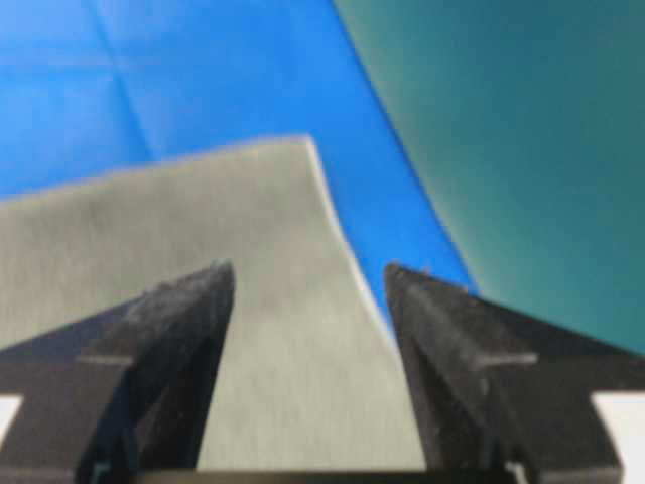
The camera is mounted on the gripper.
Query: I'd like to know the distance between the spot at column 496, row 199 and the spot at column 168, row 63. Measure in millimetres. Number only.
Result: 216
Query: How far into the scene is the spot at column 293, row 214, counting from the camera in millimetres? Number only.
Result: 378
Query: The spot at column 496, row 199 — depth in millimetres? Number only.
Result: 356
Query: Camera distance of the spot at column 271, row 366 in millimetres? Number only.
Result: 337
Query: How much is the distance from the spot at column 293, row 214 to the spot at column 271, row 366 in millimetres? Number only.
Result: 91
